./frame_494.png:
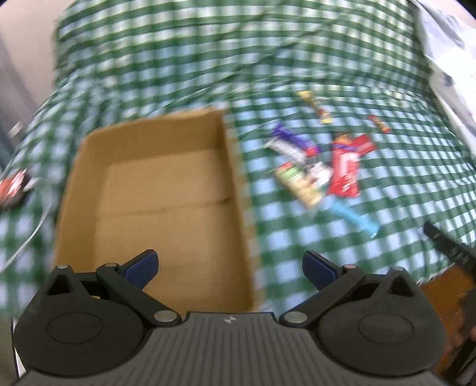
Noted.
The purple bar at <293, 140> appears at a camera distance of 471 millimetres.
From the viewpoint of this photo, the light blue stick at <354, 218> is 381 millimetres away.
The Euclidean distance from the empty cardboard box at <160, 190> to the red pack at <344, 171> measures 374 millimetres.
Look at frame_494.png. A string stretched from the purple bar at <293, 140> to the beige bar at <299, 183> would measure 123 millimetres.
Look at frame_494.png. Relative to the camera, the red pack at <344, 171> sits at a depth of 423 millimetres.
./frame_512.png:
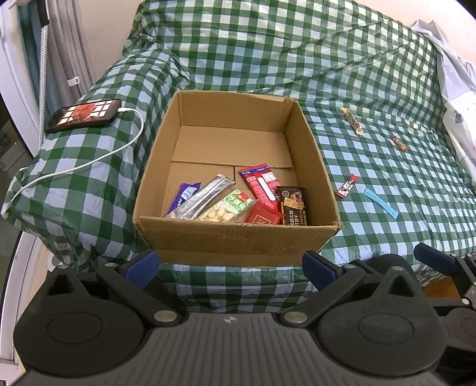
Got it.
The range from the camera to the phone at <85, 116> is 317 millimetres.
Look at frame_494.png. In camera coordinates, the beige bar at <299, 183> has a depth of 403 millimetres.
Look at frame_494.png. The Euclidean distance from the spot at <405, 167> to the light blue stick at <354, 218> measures 252 millimetres.
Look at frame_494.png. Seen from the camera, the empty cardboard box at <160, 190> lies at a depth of 405 millimetres.
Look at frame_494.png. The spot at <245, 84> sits 562 millimetres from the camera.
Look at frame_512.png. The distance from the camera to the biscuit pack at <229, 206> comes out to 363 millimetres.
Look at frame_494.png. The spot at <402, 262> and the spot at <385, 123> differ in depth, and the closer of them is the spot at <402, 262>.
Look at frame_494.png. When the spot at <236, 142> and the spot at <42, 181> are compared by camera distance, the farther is the spot at <236, 142>.
